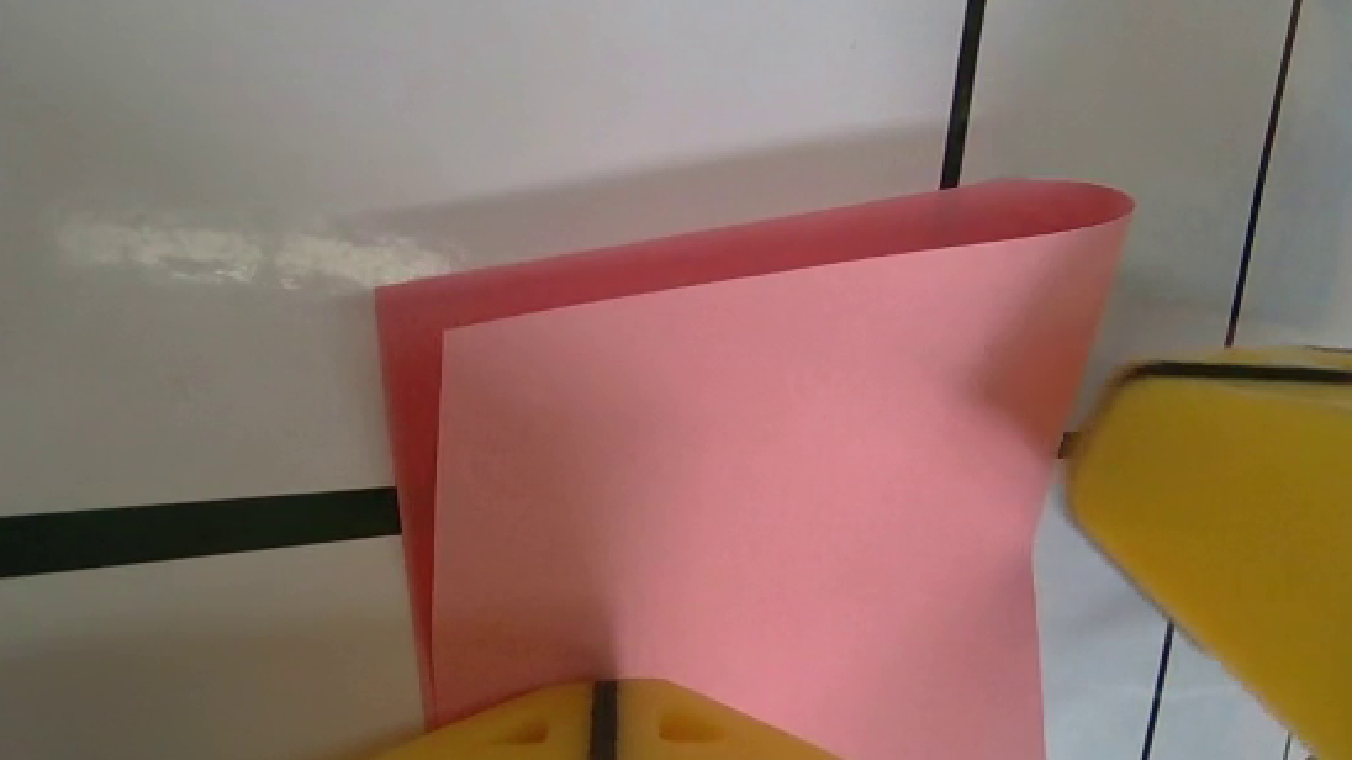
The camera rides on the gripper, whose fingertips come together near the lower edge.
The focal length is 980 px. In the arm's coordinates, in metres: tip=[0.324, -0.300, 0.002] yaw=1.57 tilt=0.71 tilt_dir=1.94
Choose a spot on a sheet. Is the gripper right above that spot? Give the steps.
Sheet: at (766, 492)
Spot straight below the gripper: (595, 723)
Gap right in the image ≈ 0.016 m
Gap up in the image ≈ 0.022 m
Image right, in the arm's axes = (cos(yaw), sin(yaw)) = (cos(1.57), sin(1.57)) = (0.001, 1.000)
Image up, in the arm's axes = (-sin(yaw), cos(yaw)) = (-1.000, 0.001)
Move = gap right × image right + gap up × image up = 0.016 × (0.001, 1.000) + 0.022 × (-1.000, 0.001) = (-0.022, 0.016) m
Target = tip + move = (0.324, -0.300) + (-0.022, 0.016) = (0.302, -0.284) m
Length of the move = √((-0.022)² + 0.016²) = 0.027 m
Lined up (within 0.02 m)? 0.027 ≥ 0.02, so no
